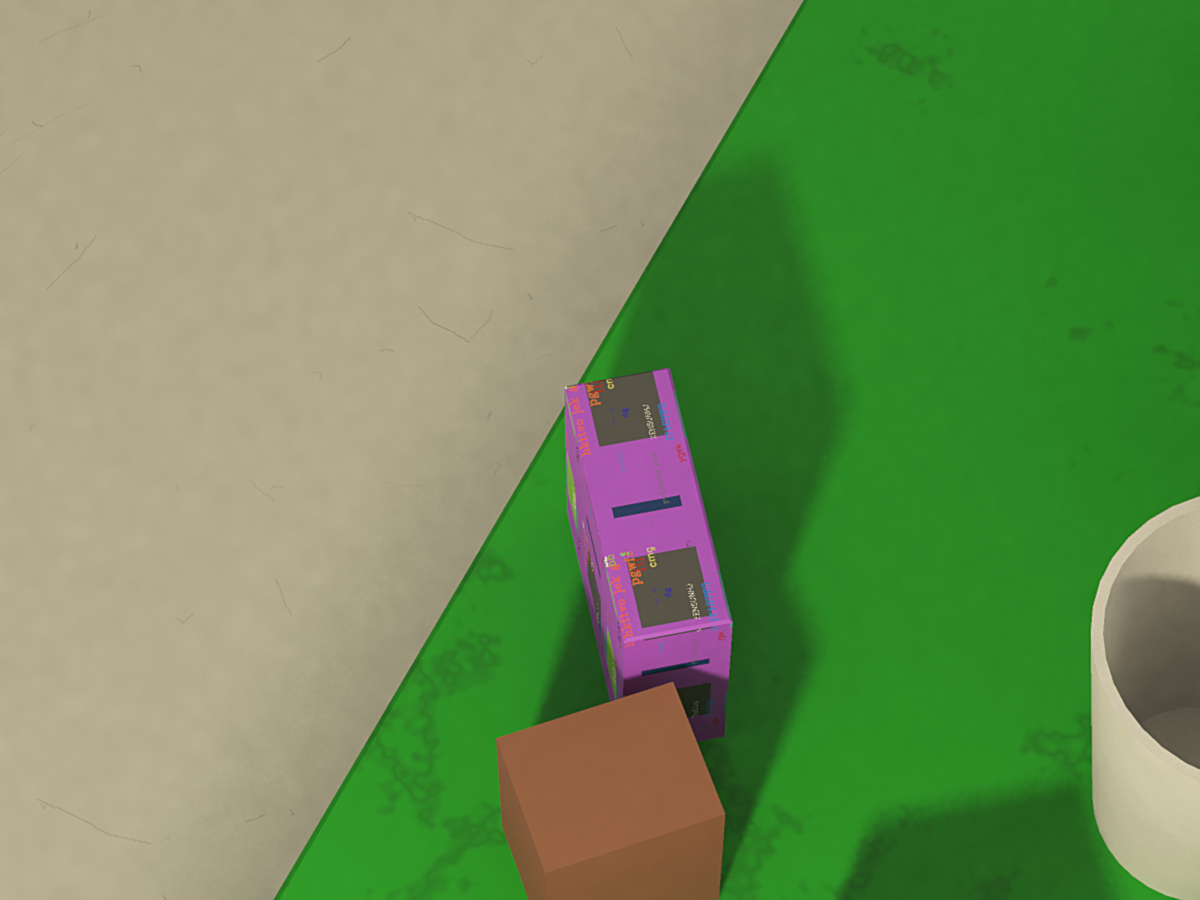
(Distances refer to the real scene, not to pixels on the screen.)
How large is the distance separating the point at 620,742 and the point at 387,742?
9.1 cm

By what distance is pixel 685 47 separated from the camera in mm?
1973

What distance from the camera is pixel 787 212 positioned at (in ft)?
3.50

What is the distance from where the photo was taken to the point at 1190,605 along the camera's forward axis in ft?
3.09

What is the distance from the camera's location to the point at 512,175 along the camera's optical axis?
1.93 metres

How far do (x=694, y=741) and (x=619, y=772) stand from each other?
0.83 inches

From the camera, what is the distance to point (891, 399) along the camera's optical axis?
1035 millimetres

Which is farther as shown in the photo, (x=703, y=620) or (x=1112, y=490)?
(x=1112, y=490)

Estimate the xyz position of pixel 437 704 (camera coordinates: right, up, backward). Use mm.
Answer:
(-45, -70, -990)

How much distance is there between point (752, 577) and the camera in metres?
1.01

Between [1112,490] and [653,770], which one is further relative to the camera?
[1112,490]

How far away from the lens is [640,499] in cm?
93.6

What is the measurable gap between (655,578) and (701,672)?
0.110ft

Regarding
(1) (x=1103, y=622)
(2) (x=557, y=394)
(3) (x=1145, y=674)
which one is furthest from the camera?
(2) (x=557, y=394)

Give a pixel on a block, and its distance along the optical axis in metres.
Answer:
(612, 804), 0.911 metres

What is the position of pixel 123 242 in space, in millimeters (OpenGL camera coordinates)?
(-255, 111, -1914)

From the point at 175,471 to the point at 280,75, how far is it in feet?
0.82

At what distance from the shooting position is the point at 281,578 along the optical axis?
1818 mm
